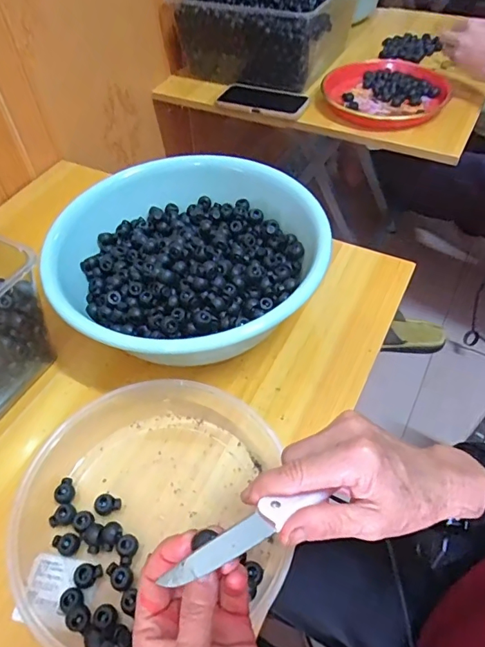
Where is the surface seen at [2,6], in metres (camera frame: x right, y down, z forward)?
(-0.311, -0.412, 0.592)

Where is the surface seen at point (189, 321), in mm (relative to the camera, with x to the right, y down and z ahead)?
(-53, -2, 462)

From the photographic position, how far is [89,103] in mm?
783

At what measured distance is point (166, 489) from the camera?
1.354 feet

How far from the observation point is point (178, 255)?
0.494 meters

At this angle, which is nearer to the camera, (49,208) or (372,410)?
(49,208)

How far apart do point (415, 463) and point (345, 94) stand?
0.726 metres

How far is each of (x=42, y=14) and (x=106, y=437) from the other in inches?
23.67

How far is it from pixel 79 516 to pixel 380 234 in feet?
3.731

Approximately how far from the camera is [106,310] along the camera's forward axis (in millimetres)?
482

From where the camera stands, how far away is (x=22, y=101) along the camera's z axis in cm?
67.1

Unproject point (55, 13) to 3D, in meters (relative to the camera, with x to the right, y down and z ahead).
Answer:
(-0.270, -0.446, 0.659)

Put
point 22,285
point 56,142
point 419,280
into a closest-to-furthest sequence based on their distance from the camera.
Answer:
1. point 22,285
2. point 56,142
3. point 419,280

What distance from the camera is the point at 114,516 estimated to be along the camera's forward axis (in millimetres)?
401

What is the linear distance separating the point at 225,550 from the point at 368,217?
1219 mm

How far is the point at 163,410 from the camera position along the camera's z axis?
467mm

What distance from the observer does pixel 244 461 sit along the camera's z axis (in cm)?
43.2

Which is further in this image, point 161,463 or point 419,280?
point 419,280

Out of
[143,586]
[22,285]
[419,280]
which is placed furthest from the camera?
[419,280]

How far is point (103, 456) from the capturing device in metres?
0.437

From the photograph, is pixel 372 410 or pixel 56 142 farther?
pixel 372 410

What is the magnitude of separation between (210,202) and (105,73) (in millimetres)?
383

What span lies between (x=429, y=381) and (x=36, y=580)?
879 mm
